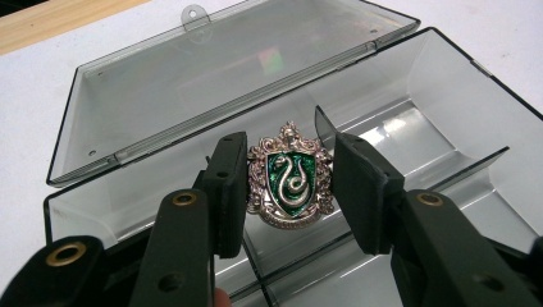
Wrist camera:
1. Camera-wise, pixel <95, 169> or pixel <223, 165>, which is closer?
Pixel <223, 165>
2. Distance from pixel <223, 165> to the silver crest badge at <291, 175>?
Approximately 2.6 centimeters
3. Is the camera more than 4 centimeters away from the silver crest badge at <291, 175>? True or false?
True
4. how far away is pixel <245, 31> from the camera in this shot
Approximately 20.4 centimeters
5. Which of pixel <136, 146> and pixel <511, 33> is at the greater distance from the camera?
Pixel <511, 33>
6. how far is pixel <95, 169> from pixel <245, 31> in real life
Approximately 14.3 centimeters
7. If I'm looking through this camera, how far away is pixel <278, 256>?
Approximately 12.8 centimeters
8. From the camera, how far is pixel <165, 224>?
Approximately 6.2 centimeters
